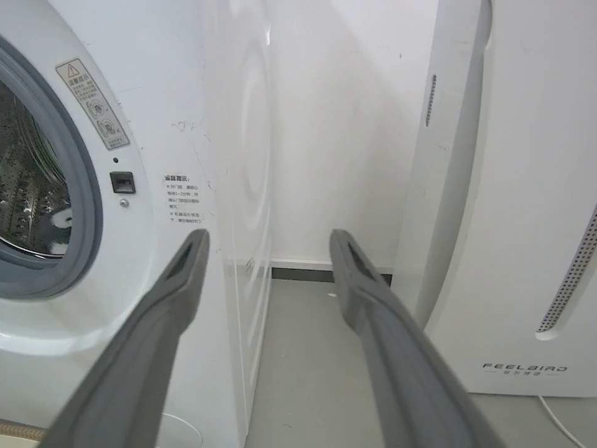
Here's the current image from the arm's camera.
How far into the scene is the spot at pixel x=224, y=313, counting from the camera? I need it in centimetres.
33.0 centimetres.
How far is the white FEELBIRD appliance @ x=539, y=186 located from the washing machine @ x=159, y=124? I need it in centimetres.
Close to 45.2 centimetres.
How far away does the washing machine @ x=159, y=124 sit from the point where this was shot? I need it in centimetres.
Approximately 24.0 centimetres.
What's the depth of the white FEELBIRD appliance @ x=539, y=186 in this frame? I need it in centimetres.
Estimated at 41.3 centimetres.
